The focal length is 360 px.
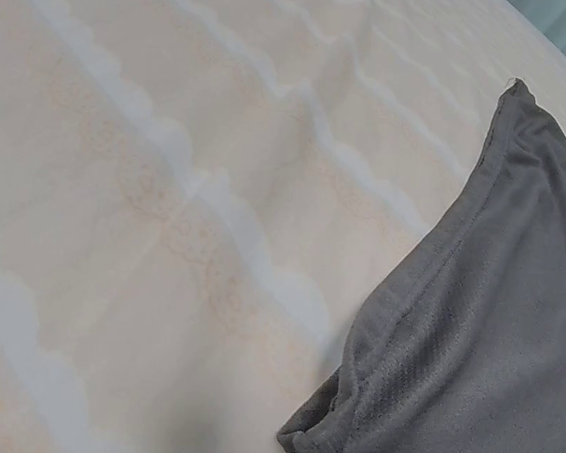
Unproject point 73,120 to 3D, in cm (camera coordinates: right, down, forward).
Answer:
(-8.1, -4.2, 13.0)

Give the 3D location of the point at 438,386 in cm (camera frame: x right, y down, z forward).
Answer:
(5.6, 5.6, 11.5)

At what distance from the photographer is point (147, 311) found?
0.102 metres

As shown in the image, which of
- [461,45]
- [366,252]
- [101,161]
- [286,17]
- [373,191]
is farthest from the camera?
[461,45]

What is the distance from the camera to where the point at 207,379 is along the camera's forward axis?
0.320 ft

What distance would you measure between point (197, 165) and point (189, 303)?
2.20 inches

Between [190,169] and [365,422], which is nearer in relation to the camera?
[365,422]

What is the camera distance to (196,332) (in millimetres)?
104

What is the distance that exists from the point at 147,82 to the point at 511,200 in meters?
0.217

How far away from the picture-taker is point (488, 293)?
0.152 meters

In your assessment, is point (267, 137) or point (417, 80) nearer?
point (267, 137)

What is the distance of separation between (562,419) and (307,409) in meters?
0.134

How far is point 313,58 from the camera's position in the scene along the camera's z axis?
0.216m

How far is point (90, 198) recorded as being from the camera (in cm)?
11.6

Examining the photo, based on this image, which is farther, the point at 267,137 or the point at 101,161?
the point at 267,137

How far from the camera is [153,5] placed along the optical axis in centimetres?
19.2

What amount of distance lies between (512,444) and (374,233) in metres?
0.107

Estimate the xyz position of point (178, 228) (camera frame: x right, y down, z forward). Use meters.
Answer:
(-0.035, 0.000, 0.121)

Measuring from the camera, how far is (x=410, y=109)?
0.229 metres

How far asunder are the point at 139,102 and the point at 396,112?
0.150 meters

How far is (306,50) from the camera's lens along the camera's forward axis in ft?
0.722

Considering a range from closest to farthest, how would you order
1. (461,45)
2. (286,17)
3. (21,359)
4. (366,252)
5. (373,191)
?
(21,359), (366,252), (373,191), (286,17), (461,45)

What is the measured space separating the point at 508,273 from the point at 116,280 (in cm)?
18.0
